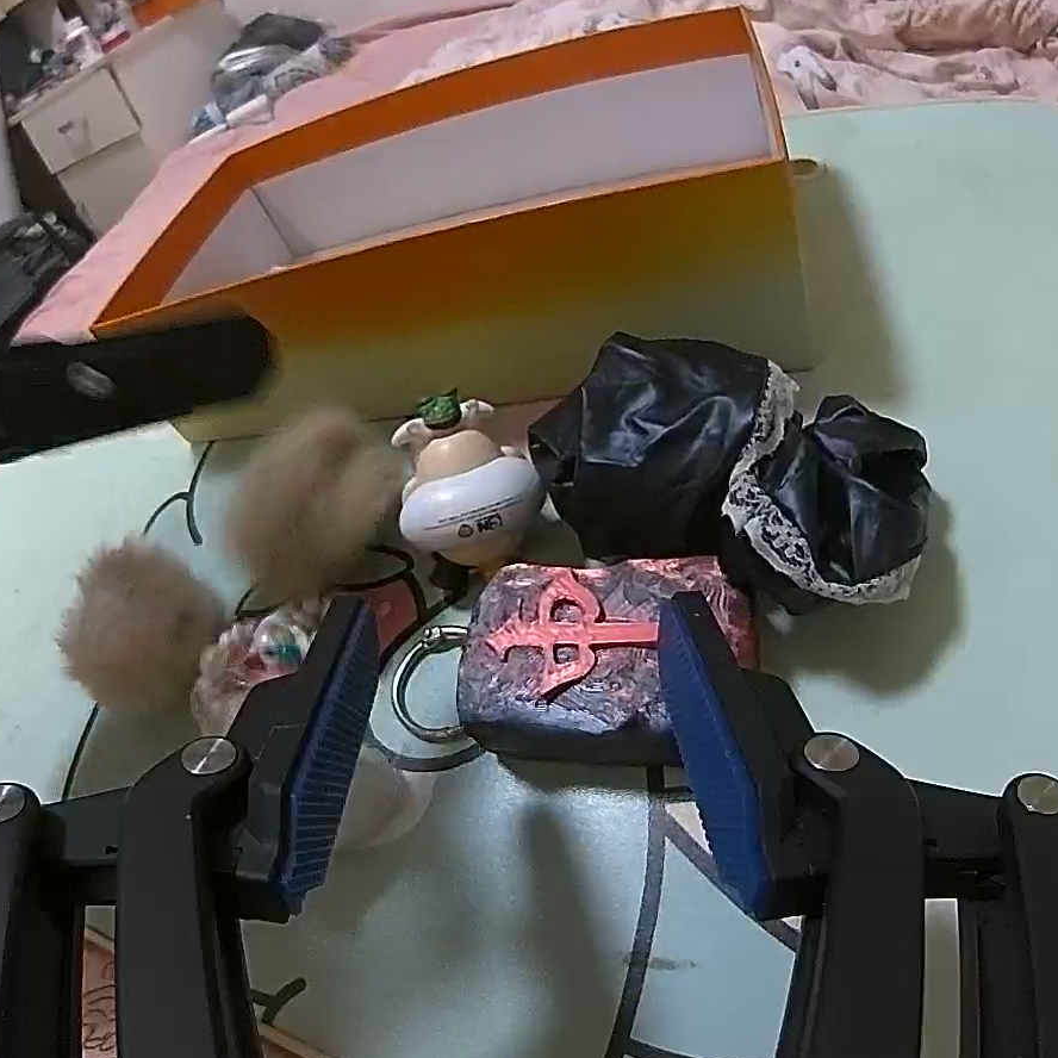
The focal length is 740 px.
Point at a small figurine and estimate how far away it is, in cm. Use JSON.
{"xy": [473, 495], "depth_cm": 17.8}
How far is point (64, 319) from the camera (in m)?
0.937
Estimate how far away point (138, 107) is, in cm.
125.4
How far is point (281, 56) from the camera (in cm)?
136.5
